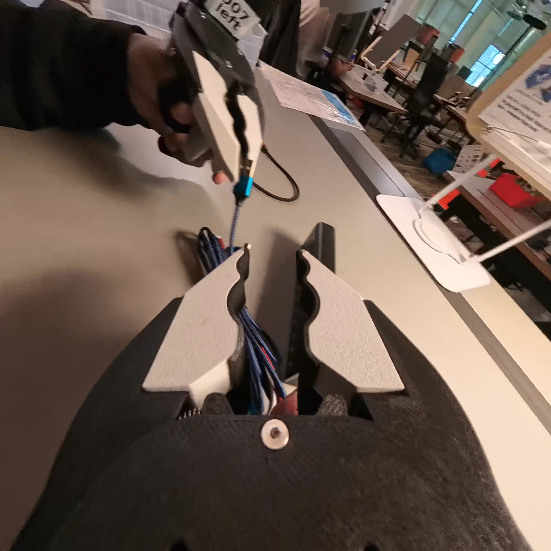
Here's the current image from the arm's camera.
depth to the point at (27,445)	130 millimetres.
3D distance between the point at (536,239) and the point at (478,329)	1325 millimetres.
the point at (27,445) ↔ the point at (117,286) distance	108 millimetres.
the point at (199,378) camera distance	65 millimetres.
